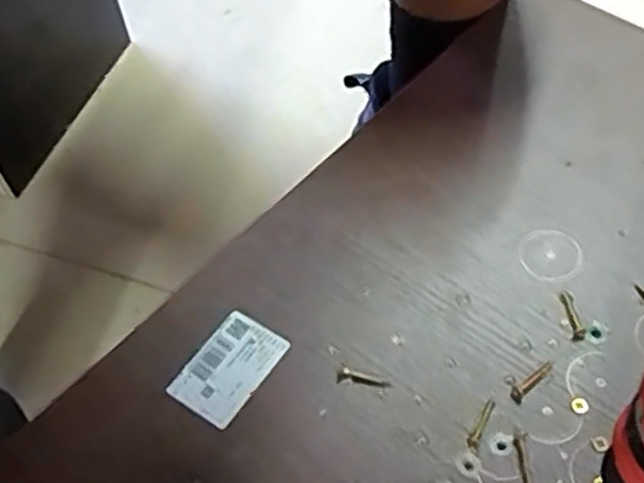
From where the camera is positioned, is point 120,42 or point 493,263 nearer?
point 493,263

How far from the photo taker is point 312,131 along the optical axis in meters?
0.821

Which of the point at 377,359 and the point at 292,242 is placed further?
the point at 292,242

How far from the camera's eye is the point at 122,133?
832 millimetres

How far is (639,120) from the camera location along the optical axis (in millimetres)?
493

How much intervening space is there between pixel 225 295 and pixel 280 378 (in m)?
0.063

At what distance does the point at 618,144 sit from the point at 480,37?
130 millimetres

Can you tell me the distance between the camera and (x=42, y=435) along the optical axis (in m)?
0.384

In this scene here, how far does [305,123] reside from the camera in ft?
2.712

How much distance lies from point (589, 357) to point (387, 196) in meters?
0.156

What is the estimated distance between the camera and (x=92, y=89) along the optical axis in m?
0.853

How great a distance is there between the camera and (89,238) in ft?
2.425

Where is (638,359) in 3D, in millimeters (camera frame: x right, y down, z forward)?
(168, 62, 392)

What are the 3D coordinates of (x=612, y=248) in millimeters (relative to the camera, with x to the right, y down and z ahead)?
(169, 4, 436)

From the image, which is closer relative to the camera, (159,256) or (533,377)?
(533,377)

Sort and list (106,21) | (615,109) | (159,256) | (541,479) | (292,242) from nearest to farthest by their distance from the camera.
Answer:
(541,479)
(292,242)
(615,109)
(159,256)
(106,21)

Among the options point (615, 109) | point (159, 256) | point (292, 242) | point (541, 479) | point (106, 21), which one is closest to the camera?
point (541, 479)

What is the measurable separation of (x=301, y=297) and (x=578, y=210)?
0.175m

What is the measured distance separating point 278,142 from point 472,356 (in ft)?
1.544

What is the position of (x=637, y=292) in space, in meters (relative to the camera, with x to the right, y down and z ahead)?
(0.176, 0.029, 0.417)

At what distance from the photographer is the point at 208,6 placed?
922mm

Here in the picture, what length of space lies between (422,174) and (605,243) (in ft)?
0.388

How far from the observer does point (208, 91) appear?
0.862m
